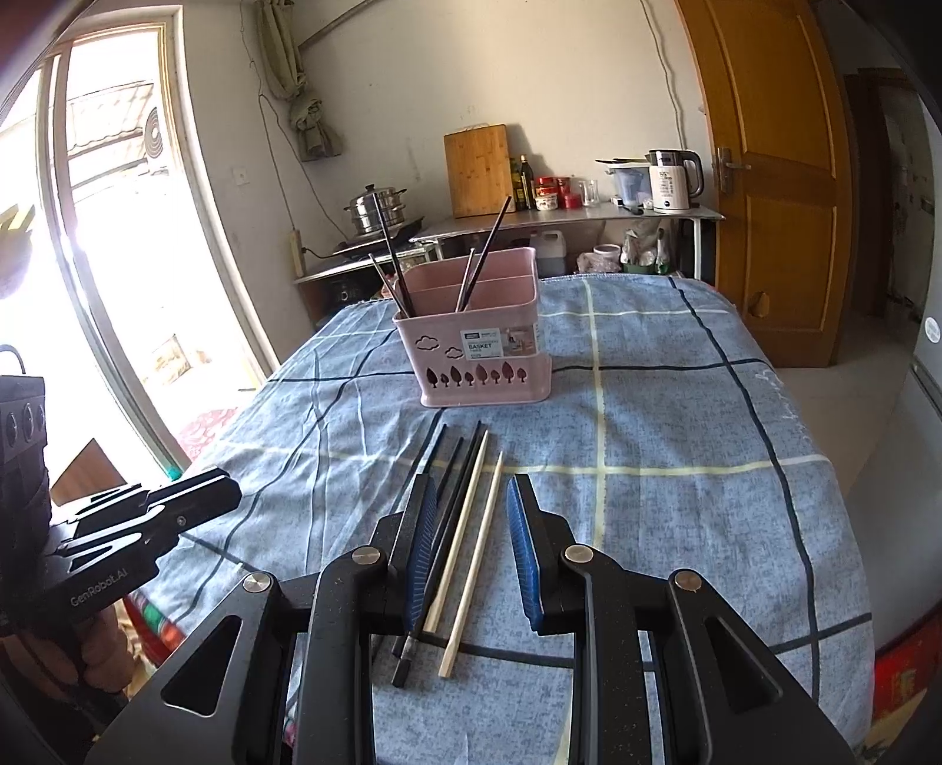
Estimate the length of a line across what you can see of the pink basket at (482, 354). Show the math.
True size ≈ 13.9 cm
Edge pixels: (404, 343), (538, 323)
Apparent size = √((538 - 404)² + (343 - 323)²) = 135 px
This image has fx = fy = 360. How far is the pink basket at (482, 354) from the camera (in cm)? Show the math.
Distance = focal length · true size / apparent size = 360 · 13.9 / 135 = 37.1 cm
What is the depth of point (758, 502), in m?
0.203
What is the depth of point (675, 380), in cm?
34.6
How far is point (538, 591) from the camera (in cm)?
7.0
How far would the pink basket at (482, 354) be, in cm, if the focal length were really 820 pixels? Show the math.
Distance = focal length · true size / apparent size = 820 · 13.9 / 135 = 84.4 cm
